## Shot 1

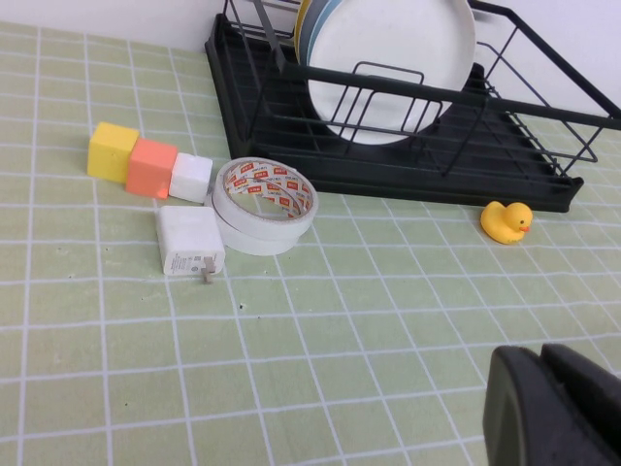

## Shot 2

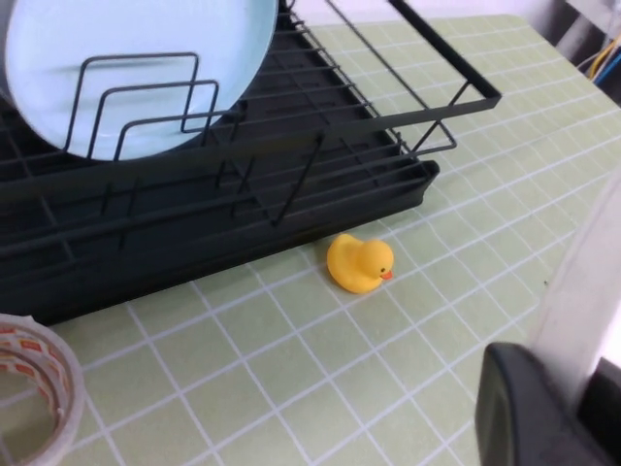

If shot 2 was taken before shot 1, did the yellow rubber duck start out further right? no
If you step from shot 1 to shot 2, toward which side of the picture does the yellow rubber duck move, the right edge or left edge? left edge
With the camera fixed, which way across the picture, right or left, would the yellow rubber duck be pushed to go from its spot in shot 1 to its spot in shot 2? left
